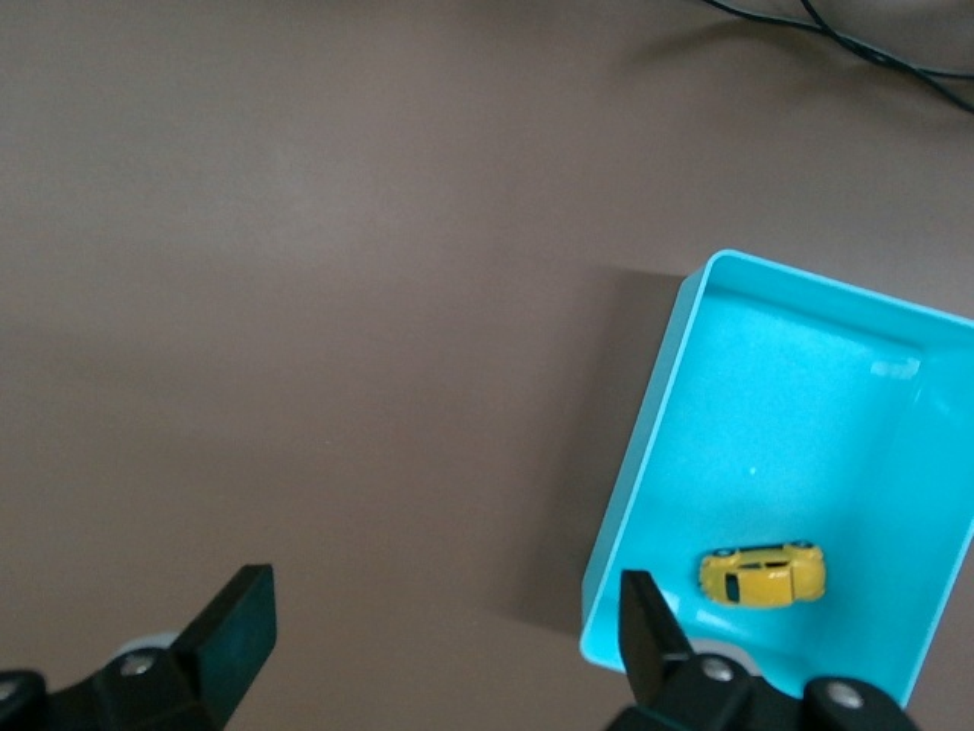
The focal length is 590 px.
You're trying to reach the yellow beetle car. Move left or right? Reply in plain English.

That's right.

How far in the gripper's pointing direction does the yellow beetle car lie beyond the fingertips? Reply in plain English.

Roughly 307 millimeters.

